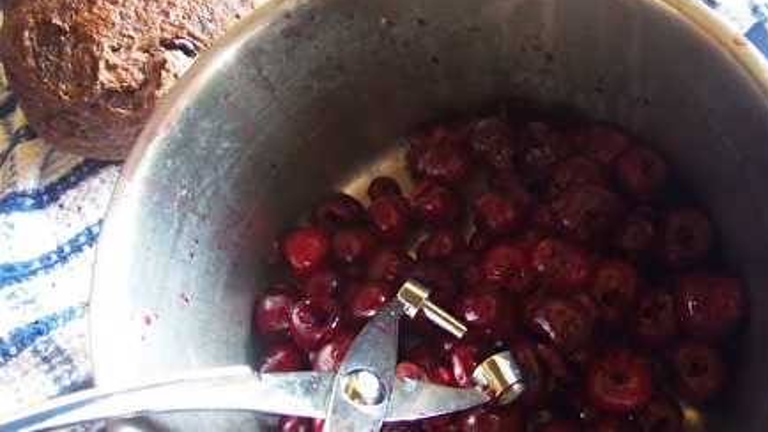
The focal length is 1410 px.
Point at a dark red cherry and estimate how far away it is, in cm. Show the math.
Location: (588, 213)
Edge pixels: (552, 209), (622, 215)
Apparent span = √((622 − 552)² + (215 − 209)²) = 70 px
Physical span ≈ 2.2 cm
Distance from the camera = focal length × physical span ÷ apparent span = 1410 × 2.2 ÷ 70 = 44.3 cm
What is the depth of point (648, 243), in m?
0.45
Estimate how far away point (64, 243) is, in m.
0.48
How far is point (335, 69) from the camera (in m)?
0.45
